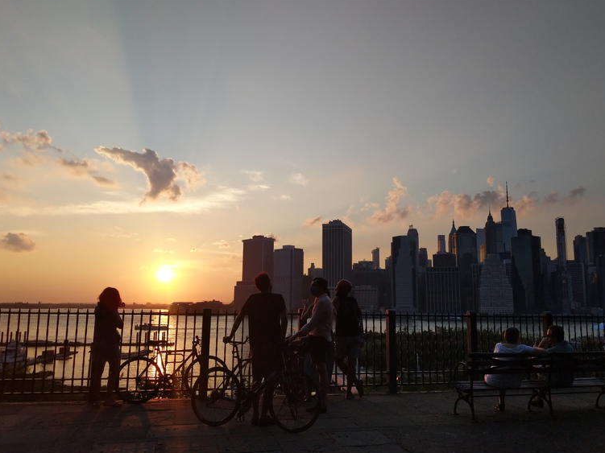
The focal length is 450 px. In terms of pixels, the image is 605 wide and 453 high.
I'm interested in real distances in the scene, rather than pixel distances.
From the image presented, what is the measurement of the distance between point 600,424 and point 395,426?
10.3 ft

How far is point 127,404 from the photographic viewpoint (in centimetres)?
804

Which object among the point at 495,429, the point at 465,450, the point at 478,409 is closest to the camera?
the point at 465,450

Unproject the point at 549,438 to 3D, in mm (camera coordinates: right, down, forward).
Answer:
(3303, 2853, 5984)

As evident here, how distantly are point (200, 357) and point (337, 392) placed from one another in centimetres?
382

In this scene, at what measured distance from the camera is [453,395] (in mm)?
9017

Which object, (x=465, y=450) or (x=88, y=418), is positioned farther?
(x=88, y=418)

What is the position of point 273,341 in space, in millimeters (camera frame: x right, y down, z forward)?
(-423, 1697, 6591)

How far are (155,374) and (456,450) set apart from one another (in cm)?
542

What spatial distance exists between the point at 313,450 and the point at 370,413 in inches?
89.6

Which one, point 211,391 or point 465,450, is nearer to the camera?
point 465,450

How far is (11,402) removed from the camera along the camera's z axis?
26.5 feet

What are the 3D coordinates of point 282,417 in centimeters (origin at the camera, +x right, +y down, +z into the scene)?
(-30, 286, 669)

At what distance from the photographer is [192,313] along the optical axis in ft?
30.8

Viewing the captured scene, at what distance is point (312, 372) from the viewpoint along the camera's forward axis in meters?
8.51

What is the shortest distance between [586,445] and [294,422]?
12.4 ft

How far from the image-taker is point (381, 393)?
30.8 feet

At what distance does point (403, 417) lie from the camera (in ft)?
23.6

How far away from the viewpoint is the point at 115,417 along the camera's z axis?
7069mm

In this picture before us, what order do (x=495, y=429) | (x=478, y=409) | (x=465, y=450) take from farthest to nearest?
(x=478, y=409), (x=495, y=429), (x=465, y=450)

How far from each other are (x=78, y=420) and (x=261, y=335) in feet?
10.1

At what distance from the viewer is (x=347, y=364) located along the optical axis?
29.6 feet

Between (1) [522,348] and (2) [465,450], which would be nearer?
(2) [465,450]
